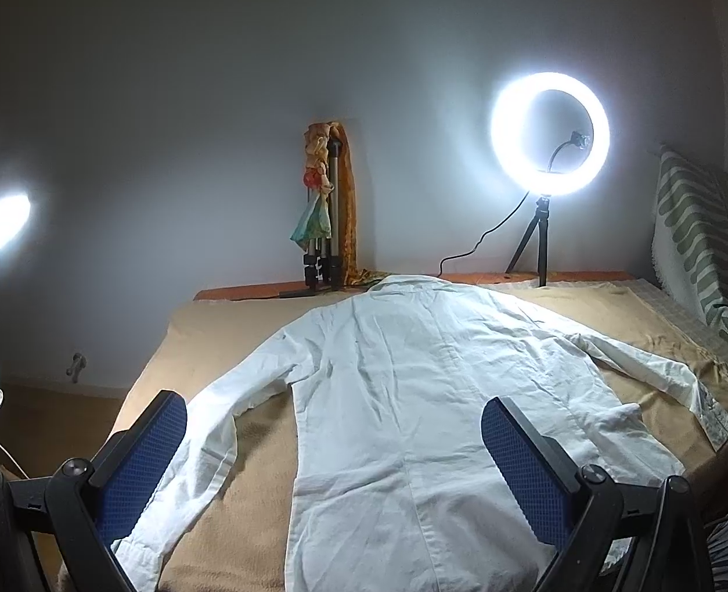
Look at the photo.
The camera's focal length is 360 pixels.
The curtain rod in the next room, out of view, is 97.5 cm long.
How far from the camera would you say the tan blanket at (233, 351) is?

50 centimetres

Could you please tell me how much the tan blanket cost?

I'm sorry, but the photo can't show what the blanket cost.

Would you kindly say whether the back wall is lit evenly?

No, it's lit unevenly.

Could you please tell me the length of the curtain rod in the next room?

The curtain rod is 97.5 cm long.

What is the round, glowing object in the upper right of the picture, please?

It is a ring light standing on a small tripod.

What's the spatial distance between the tan blanket at (233, 351) and pixel (281, 54)?

56 centimetres

By what amount is the tripod at (543, 237) deeper than the white long-sleeved shirt at (419, 409)?

33 centimetres

